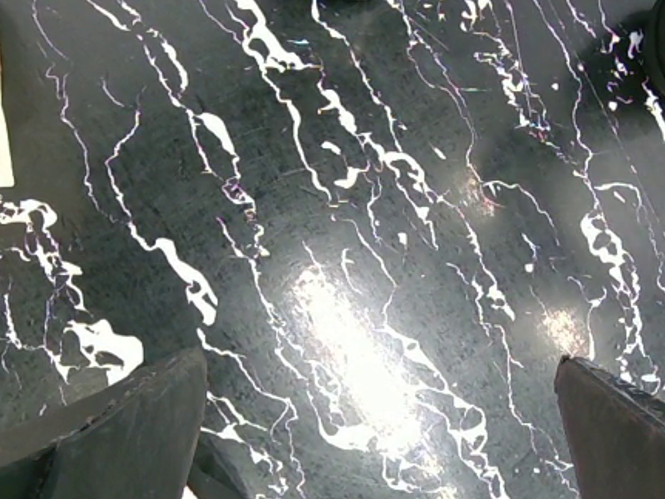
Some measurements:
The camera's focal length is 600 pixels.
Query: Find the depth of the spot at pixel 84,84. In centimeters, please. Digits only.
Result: 33.0
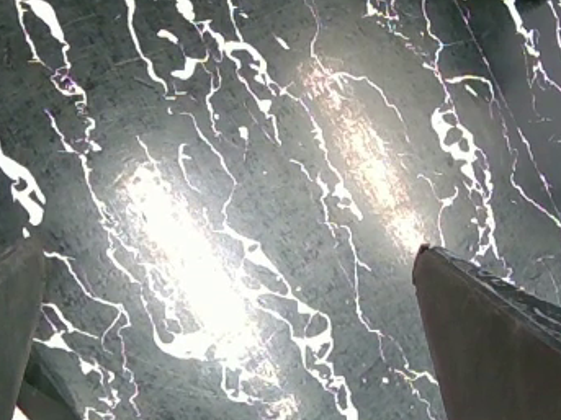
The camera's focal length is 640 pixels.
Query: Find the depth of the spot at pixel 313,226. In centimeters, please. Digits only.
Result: 38.1
